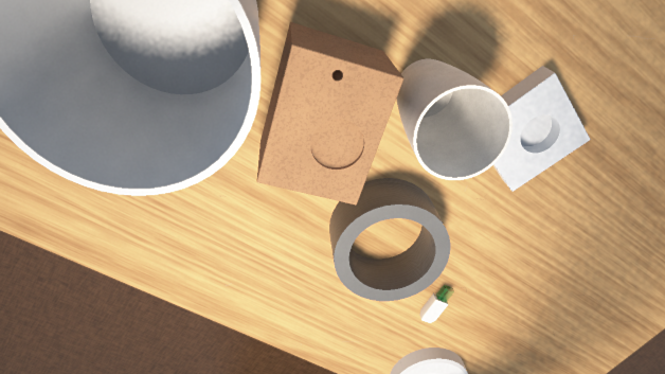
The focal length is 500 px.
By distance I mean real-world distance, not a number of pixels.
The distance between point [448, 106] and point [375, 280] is 6.6 inches.
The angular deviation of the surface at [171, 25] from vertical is 90 deg.
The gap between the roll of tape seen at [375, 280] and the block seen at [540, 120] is 2.4 inches.
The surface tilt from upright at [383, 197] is 0 deg.
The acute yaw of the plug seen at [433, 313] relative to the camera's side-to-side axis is 62 deg.
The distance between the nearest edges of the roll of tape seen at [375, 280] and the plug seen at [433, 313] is 1.9 inches.
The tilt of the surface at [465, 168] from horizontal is 89 deg.
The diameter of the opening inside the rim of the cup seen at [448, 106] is 2.4 inches.
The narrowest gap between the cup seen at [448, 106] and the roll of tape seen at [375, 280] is 2.1 inches.
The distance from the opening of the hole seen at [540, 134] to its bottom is 0.6 inches.
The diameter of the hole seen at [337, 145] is 1.5 inches.
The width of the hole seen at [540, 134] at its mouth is 1.3 inches.
